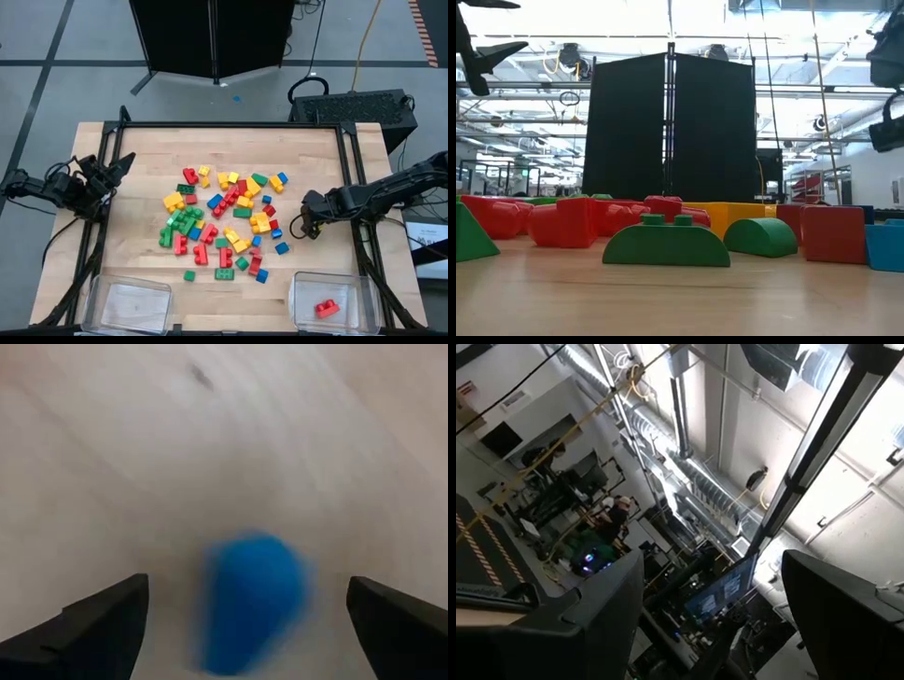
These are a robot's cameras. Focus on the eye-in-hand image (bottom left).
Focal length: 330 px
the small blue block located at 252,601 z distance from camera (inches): 5.3
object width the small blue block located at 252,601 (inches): 1.6
